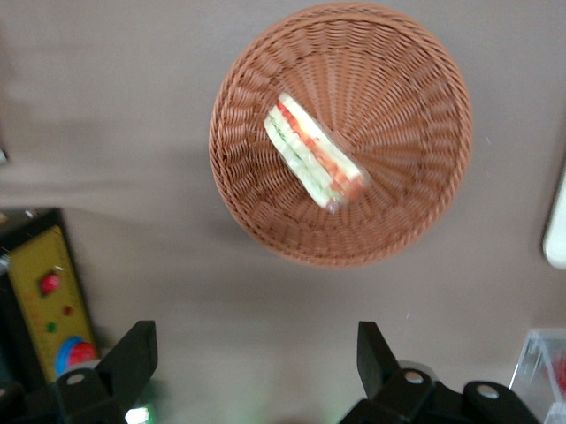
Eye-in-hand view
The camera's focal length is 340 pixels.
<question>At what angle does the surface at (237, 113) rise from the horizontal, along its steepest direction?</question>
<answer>59 degrees</answer>
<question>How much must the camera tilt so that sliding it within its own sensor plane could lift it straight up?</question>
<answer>70 degrees</answer>
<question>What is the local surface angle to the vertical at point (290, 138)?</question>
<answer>37 degrees</answer>
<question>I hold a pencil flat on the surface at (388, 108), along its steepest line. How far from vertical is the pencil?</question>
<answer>86 degrees</answer>
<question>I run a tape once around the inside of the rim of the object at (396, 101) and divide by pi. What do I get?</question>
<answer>27.2 cm</answer>
